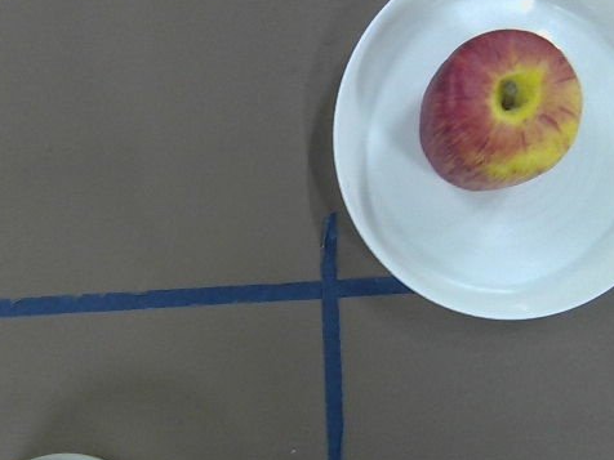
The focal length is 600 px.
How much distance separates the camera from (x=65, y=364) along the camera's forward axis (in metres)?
0.311

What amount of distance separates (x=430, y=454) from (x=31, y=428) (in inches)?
8.36

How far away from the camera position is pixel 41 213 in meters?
0.311

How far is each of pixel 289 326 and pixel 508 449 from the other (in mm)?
136

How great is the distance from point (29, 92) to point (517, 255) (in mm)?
269

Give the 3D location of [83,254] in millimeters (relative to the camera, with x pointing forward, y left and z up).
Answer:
(312, 117, -13)

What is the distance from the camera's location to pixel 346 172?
30.3 cm

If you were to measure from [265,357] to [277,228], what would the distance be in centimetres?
6.9

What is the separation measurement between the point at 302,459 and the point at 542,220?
180 millimetres

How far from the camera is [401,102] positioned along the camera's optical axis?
31.6cm

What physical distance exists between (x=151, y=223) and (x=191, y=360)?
2.96 inches

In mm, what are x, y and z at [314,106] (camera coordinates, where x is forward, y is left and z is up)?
(318, -4, 65)

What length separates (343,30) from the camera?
1.048 feet

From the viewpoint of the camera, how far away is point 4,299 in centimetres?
31.0

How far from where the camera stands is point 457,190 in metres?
0.315

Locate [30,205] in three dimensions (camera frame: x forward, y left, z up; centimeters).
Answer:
(31.0, 14.4, 1.3)

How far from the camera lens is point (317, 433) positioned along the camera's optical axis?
1.041 ft

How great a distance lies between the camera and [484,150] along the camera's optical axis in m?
0.260
